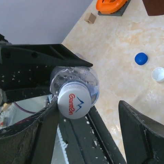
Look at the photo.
From the fingertips, how far forward (along the gripper axis) is the loose white cap seen at (159, 74)? I need it in centimetres. Roughly is fine.
Around 14 cm to go.
Is the printed white cap seen at (74, 101) leftwards compared to the claw? (yes/no)
Yes.
Identify whether the blue cap seen at (141, 59) is left or right of the gripper in the image.
That's right.
Tell me the sideways offset of the loose white cap seen at (159, 74) relative to the end effector. I need it in centimetres. Roughly is fine.
From here, 15 cm right.
